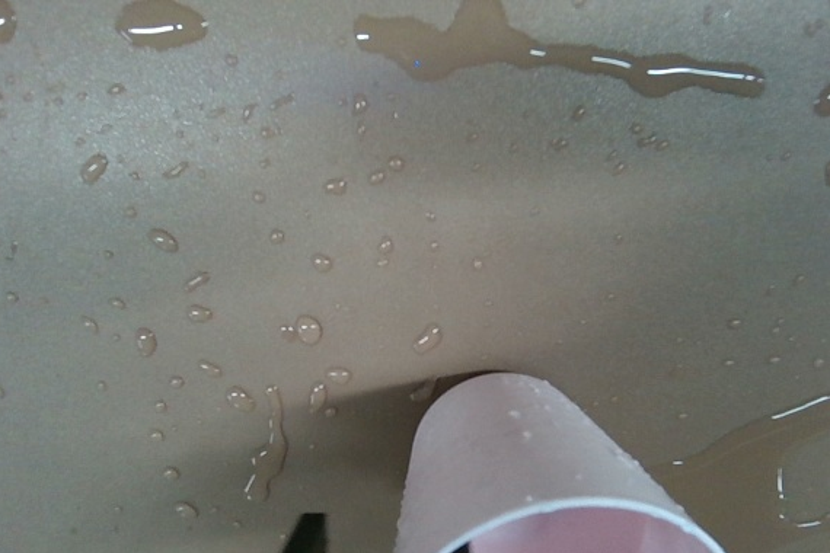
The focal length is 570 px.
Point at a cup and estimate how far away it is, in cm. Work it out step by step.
Location: (517, 476)
Edges: (397, 539), (694, 523)
Span in the image = sqrt((694 - 397)**2 + (539 - 523)**2) = 297 px
Real span ~ 6.3 cm
Distance from the camera = focal length * real span / span in the image = 570 * 6.3 / 297 = 12.1 cm
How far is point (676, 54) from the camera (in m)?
0.151
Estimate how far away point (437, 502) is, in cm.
12.6
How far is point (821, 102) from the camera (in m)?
0.157
